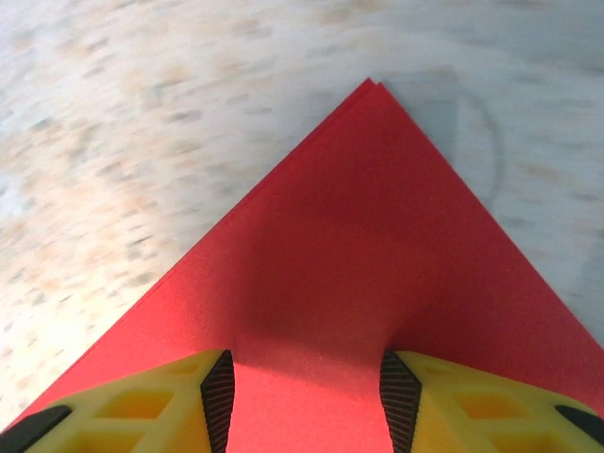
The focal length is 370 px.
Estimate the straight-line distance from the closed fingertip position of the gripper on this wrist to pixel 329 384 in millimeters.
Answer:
8

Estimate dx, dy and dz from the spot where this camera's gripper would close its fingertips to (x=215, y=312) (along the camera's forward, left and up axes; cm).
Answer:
(0.3, 2.4, 1.3)

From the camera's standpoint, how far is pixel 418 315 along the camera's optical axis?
0.281 ft

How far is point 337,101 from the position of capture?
0.256ft

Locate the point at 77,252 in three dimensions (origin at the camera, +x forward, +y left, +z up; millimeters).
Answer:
(102, 62, -6)

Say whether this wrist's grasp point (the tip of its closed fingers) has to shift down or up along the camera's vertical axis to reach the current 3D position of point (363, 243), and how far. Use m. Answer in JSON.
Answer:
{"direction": "up", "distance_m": 0.032}

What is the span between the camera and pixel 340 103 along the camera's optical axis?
0.078m

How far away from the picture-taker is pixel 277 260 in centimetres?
8.9

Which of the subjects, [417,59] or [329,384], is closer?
[417,59]

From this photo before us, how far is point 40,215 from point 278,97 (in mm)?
75

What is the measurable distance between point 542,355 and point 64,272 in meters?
0.125

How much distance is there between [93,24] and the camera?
8.4 centimetres

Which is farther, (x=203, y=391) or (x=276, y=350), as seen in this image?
(x=276, y=350)

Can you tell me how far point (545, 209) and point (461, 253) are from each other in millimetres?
19

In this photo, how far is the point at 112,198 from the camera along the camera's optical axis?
95 mm

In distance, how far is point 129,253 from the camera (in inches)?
3.87

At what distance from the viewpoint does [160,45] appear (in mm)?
82

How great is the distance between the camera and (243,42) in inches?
3.10

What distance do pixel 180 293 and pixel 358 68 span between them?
0.229ft

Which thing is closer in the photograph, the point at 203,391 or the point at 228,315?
the point at 203,391

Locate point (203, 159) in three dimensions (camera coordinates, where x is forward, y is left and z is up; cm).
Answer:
(8.7, 2.4, 1.7)

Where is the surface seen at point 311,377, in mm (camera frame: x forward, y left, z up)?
(96, -2, -38)

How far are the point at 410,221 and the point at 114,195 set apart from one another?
0.074 meters

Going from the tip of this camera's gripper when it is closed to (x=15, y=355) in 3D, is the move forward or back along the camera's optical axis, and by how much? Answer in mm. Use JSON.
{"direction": "forward", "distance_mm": 24}

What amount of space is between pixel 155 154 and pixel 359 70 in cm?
5.1
